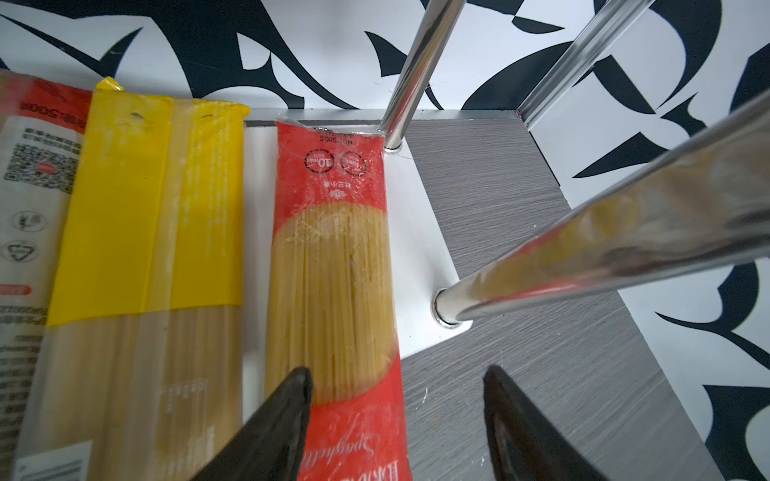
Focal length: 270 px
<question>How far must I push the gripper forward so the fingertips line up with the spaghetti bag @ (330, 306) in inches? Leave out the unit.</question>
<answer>2.6</answer>
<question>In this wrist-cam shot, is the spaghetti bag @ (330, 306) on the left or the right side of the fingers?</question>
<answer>left</answer>
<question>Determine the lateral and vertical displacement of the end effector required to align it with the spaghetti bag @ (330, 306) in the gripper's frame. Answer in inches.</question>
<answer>1.4 left, 0.9 down</answer>
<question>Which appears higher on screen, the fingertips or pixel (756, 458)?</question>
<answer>the fingertips</answer>
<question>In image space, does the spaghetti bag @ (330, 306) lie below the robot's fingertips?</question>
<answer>no</answer>
